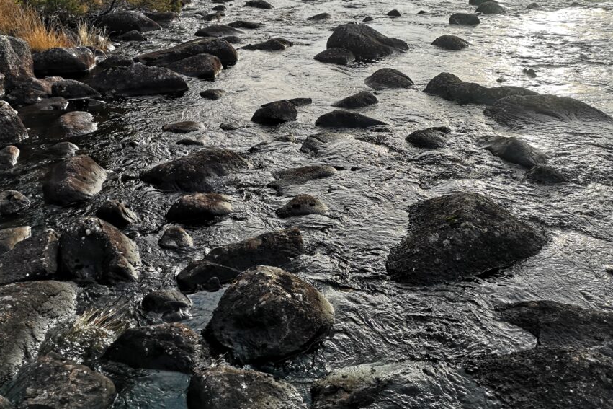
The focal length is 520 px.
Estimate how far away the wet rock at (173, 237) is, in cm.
555.5
